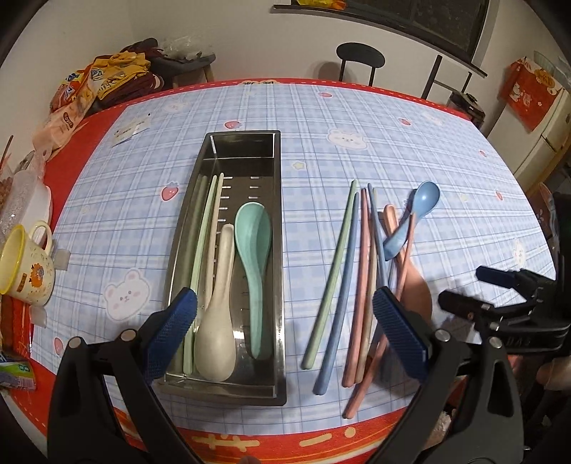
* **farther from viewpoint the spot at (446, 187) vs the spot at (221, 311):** The spot at (446, 187).
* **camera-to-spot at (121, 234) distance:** 0.218 m.
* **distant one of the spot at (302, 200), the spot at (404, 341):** The spot at (302, 200).
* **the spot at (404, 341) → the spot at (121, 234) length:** 0.294 m.
